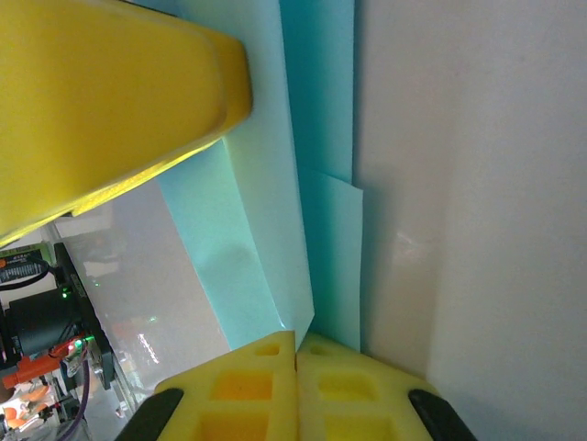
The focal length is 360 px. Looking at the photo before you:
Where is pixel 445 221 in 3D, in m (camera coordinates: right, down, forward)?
(0.025, 0.000, 0.059)

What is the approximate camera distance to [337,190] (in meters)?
0.071

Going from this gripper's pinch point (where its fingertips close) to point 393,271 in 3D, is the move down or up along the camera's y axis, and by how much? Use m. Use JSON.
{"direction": "up", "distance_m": 0.024}

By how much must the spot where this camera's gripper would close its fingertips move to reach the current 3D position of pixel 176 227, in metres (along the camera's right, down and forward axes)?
(-0.045, -0.031, 0.044)

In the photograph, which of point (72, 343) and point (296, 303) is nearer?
point (296, 303)

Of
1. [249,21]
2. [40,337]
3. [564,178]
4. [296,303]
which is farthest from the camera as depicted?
[40,337]

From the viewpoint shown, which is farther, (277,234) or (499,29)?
(277,234)

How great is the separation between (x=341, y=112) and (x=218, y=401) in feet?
0.182

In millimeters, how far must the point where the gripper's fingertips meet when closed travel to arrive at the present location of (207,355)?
75

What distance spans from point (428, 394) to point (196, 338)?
4.71 inches

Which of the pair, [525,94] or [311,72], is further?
[311,72]

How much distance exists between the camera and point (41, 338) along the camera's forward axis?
378mm

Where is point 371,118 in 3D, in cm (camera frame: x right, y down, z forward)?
(1.5, -1.9, 6.5)

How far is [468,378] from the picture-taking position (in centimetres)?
6.2

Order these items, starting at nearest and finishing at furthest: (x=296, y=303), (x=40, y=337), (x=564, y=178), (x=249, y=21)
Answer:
1. (x=564, y=178)
2. (x=249, y=21)
3. (x=296, y=303)
4. (x=40, y=337)

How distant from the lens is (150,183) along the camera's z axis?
6.26 inches

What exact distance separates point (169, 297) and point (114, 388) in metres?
0.269

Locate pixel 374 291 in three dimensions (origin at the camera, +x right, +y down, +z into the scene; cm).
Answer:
(1.7, 1.5, 7.4)

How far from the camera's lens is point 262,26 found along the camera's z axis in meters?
0.064

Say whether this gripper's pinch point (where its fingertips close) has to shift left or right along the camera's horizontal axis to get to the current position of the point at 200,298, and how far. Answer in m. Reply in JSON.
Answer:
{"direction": "left", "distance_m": 0.038}

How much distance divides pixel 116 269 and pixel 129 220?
7.4 centimetres

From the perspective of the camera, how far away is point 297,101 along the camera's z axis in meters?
0.072

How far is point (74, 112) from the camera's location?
4.8cm

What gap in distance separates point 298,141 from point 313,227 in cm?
1.9

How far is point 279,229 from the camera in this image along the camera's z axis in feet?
0.271

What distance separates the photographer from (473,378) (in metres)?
0.061

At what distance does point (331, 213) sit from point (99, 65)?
4.7 centimetres
